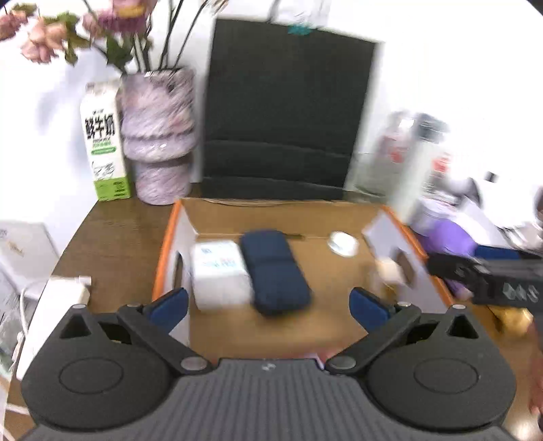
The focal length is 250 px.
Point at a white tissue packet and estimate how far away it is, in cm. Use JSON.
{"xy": [219, 270], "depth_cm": 28.3}
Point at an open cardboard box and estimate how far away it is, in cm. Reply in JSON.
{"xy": [189, 217], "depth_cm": 35.3}
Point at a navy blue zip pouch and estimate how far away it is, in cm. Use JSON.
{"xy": [275, 270], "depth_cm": 30.9}
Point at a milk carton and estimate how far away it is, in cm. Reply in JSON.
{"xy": [104, 142], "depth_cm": 35.8}
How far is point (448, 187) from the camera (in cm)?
51.5
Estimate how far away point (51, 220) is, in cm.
56.3
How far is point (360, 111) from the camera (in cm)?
34.6
